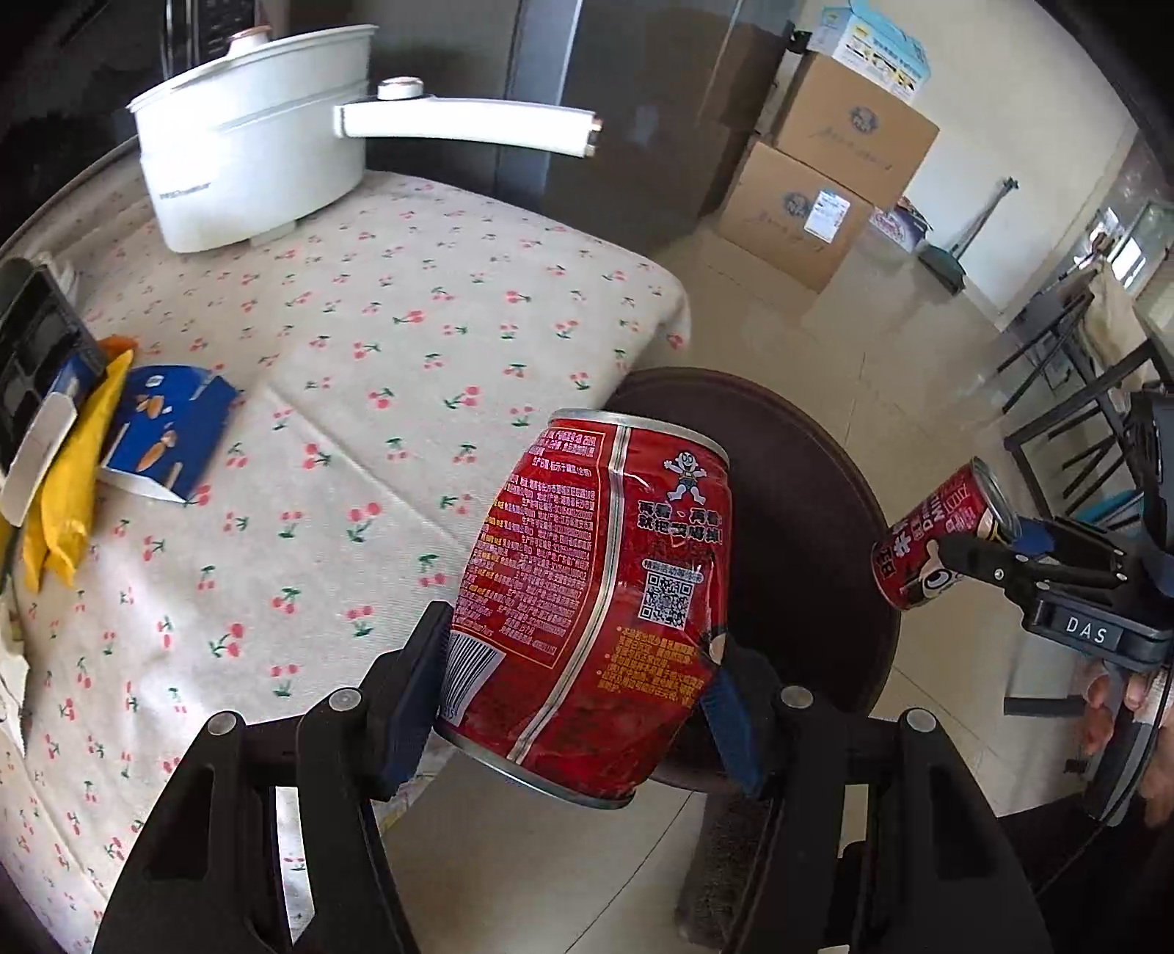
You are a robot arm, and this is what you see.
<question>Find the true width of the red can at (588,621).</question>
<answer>5.8cm.</answer>
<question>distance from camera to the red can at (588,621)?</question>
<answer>8.9cm.</answer>
